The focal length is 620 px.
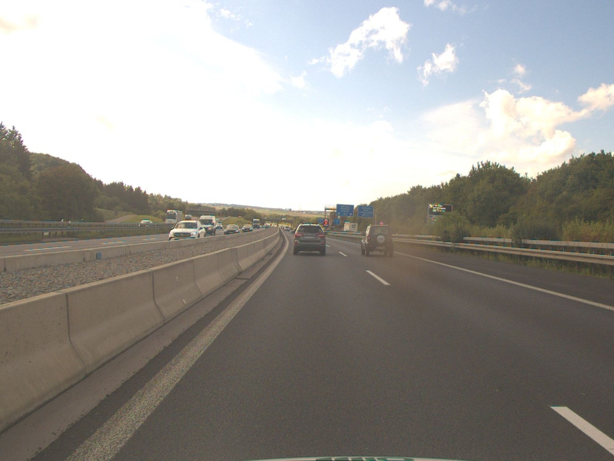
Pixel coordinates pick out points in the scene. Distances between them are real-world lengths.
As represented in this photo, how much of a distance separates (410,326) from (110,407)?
5.61 metres

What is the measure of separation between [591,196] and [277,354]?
2998 inches

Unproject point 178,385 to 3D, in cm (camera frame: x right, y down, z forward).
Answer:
(-125, 144, 609)

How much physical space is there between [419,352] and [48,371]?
4.23 metres

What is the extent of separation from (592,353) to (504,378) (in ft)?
6.31

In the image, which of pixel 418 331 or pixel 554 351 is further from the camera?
pixel 418 331

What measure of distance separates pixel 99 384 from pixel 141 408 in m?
1.18

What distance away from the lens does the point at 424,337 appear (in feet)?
28.7

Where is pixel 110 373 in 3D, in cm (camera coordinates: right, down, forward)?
(-209, 146, 672)

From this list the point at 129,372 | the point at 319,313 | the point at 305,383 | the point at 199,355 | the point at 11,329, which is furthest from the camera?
the point at 319,313

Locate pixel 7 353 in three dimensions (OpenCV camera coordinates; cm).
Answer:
(-246, 96, 520)

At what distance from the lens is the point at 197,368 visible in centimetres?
686

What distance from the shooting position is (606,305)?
12526mm

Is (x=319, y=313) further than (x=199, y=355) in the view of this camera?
Yes

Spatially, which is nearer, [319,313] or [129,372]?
[129,372]

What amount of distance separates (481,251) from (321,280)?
921 inches

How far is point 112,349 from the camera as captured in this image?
7.36 metres

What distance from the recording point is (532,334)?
9059 mm

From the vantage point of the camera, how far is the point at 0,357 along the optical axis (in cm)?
498

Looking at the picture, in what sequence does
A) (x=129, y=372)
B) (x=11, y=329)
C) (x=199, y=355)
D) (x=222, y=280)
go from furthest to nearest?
(x=222, y=280) → (x=199, y=355) → (x=129, y=372) → (x=11, y=329)

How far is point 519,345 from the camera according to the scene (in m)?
8.24

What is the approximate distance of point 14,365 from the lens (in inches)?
206

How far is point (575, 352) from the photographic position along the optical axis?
25.3 ft
